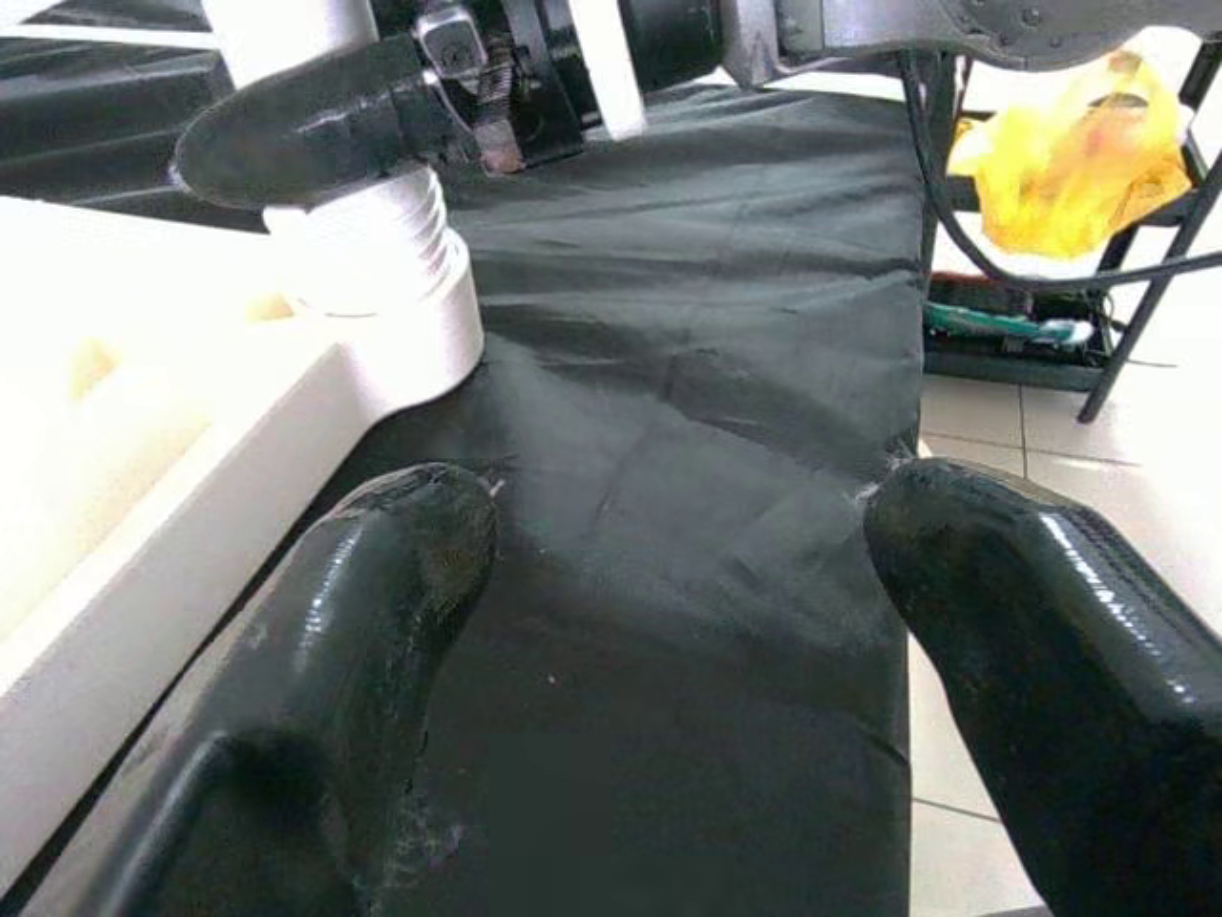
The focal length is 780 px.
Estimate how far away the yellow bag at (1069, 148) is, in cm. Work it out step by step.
Actual size ≈ 18.0 cm
Endpoints: (1043, 92), (1110, 238)
Size in pixels = √((1110 − 1043)² + (238 − 92)²) = 161 px
Distance from the camera = focal length × actual size / size in pixels = 780 × 18.0 / 161 = 87.2 cm
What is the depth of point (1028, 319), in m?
1.02
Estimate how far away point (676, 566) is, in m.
0.21
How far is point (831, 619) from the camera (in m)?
0.19
